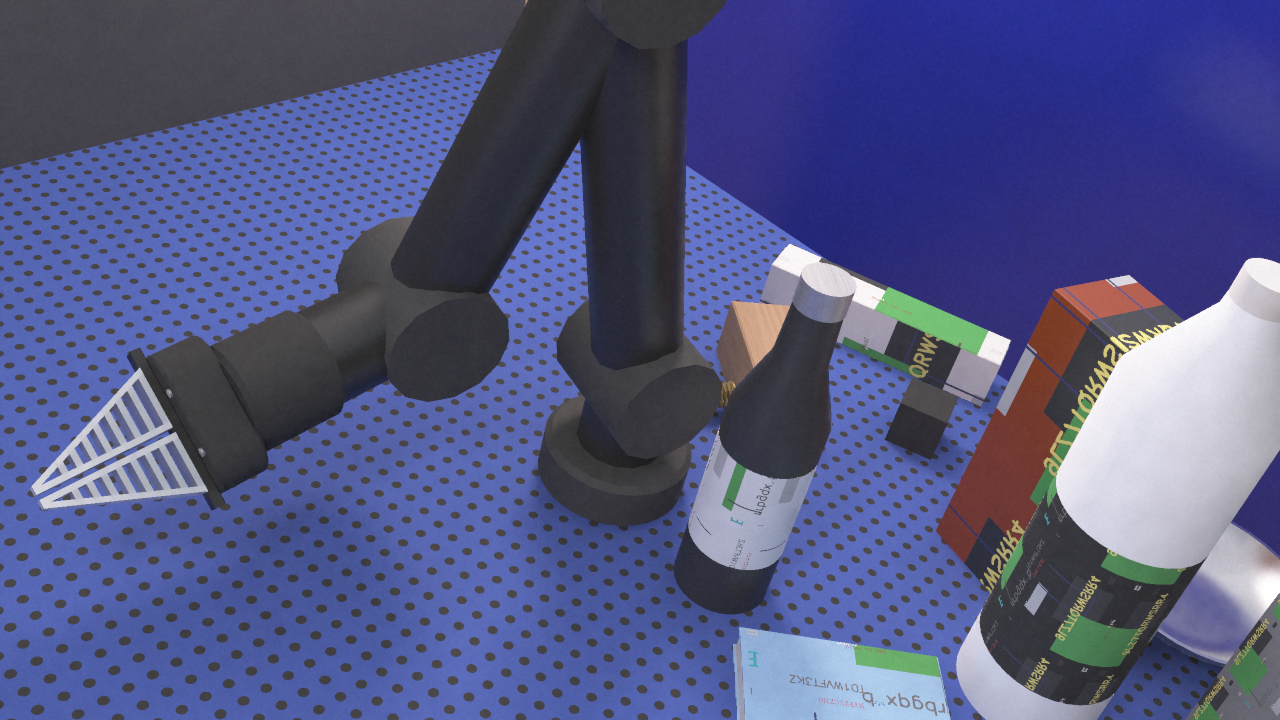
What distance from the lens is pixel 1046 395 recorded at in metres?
0.820

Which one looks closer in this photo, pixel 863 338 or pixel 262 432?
pixel 262 432

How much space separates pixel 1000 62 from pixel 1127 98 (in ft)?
0.439

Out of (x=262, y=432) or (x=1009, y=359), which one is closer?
(x=262, y=432)

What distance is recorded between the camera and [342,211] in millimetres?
1072

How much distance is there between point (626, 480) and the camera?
84.8 centimetres

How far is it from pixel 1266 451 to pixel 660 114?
0.340 meters

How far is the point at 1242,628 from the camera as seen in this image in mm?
910

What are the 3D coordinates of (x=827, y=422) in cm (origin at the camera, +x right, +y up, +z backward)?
(10.4, -3.5, -75.4)

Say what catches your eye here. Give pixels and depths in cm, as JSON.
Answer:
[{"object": "box", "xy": [903, 331], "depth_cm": 104.6}, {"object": "bottle", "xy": [765, 453], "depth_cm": 74.7}]

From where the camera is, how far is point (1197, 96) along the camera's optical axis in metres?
1.222

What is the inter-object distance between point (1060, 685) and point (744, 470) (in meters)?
0.216

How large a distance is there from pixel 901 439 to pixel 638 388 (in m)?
0.275

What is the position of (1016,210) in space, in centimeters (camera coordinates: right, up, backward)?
(38.3, 15.2, -138.6)

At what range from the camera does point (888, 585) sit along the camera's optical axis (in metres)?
0.876

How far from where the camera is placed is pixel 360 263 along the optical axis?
2.527 ft

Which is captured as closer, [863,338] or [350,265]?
[350,265]

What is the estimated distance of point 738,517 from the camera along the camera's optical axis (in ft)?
2.553
